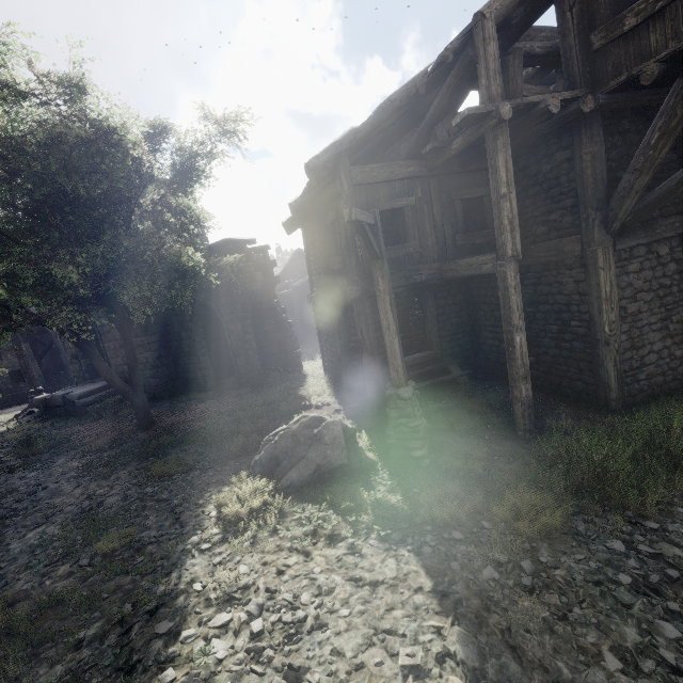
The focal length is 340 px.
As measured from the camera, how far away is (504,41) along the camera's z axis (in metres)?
8.41

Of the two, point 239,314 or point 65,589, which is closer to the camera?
point 65,589

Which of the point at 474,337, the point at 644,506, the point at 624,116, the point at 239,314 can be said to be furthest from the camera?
the point at 239,314

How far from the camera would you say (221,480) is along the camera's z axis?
24.2 feet

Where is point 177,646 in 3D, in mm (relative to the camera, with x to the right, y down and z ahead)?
(-1829, 3401, 3812)

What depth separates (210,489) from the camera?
23.1 feet

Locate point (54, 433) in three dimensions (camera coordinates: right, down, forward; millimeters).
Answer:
(-10442, 3364, 12445)

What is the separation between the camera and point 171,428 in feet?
37.1

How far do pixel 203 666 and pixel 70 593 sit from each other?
2.58 meters

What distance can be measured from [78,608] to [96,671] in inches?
54.9

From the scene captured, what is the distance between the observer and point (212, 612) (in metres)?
4.18

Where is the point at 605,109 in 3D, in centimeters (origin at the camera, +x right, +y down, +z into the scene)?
(533, -468, 689)

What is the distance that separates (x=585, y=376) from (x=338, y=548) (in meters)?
7.19

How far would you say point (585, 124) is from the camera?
7.08 meters

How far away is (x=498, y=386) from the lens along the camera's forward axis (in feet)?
34.5

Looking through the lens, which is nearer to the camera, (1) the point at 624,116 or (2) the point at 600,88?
(2) the point at 600,88

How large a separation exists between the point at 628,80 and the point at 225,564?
423 inches

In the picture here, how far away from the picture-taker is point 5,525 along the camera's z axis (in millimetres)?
6809

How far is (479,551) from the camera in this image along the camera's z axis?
180 inches

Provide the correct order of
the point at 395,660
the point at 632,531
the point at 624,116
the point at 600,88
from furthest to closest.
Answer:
the point at 624,116 > the point at 600,88 > the point at 632,531 > the point at 395,660

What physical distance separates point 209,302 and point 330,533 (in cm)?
1294

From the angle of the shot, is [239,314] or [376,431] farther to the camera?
[239,314]

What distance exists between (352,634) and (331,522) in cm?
181
